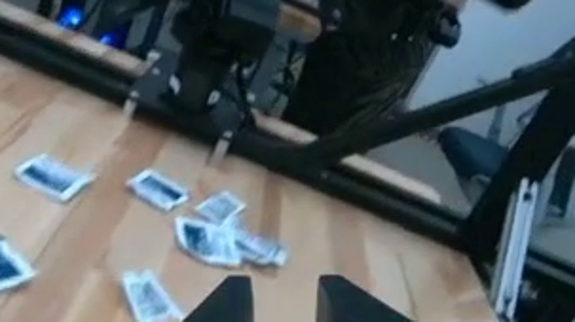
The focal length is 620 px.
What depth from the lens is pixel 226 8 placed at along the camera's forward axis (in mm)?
608

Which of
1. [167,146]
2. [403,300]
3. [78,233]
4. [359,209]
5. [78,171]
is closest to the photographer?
[78,233]

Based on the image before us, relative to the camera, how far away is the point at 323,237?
23.36 inches

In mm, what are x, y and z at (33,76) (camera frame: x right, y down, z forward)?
(-267, -89, 629)

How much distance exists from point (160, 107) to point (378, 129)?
0.233 metres

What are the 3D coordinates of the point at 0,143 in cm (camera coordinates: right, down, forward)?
(-23.5, -1.5, 48.5)

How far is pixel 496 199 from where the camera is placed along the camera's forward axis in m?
0.697

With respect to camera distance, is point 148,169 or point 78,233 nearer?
point 78,233

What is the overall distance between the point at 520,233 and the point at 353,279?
0.710 feet

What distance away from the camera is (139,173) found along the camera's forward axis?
543mm

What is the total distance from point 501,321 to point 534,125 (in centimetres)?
20.7

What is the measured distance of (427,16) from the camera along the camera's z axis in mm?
397

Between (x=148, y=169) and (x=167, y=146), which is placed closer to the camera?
(x=148, y=169)

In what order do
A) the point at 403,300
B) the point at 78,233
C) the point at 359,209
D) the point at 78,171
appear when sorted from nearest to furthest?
the point at 78,233 < the point at 78,171 < the point at 403,300 < the point at 359,209

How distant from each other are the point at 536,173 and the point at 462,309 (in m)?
0.186

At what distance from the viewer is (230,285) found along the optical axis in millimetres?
99

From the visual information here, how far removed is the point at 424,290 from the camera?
58.9 centimetres

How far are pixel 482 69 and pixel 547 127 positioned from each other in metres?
2.987

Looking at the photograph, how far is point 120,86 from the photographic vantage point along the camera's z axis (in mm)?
667

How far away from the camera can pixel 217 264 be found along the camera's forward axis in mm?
467

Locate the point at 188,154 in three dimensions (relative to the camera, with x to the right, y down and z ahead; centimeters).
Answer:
(-10.2, -0.7, 62.9)

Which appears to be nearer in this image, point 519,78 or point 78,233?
point 78,233

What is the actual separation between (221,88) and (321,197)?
6.42 inches
